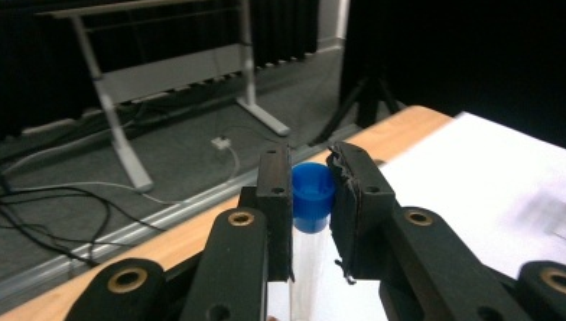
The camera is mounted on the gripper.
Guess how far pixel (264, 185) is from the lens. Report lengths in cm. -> It's roughly 8.0 centimeters from the lens.
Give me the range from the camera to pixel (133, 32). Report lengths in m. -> 1.661 meters.
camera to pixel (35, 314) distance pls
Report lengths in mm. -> Roughly 306 millimeters from the viewpoint.
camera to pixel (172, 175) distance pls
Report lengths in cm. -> The depth is 141.7 centimeters.
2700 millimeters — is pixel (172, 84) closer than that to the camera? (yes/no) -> yes
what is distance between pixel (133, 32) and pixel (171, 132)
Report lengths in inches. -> It comes to 22.3 inches.
